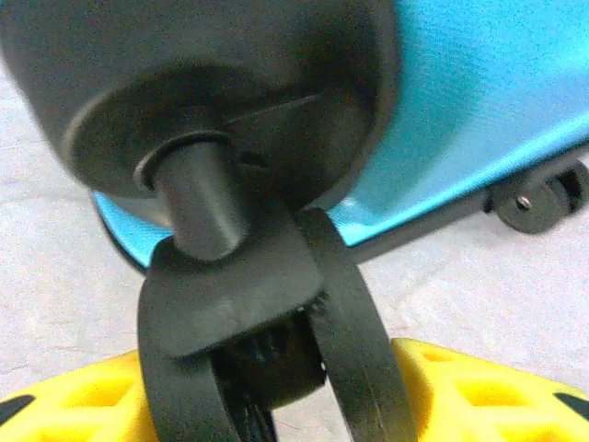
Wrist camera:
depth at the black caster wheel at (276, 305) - 6 cm
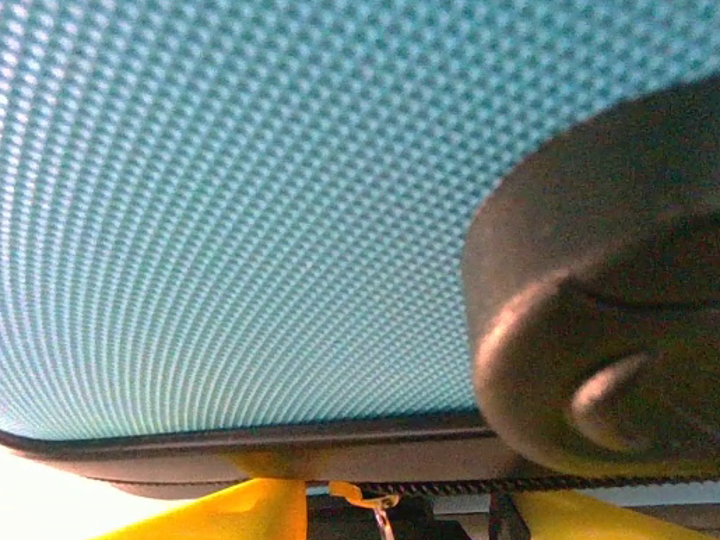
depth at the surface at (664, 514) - 9 cm
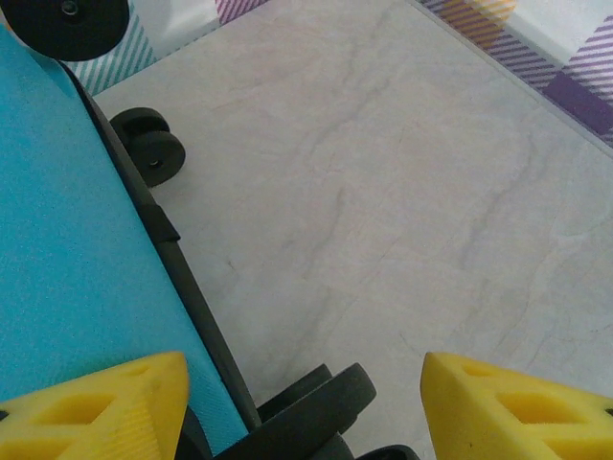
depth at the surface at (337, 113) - 39 cm
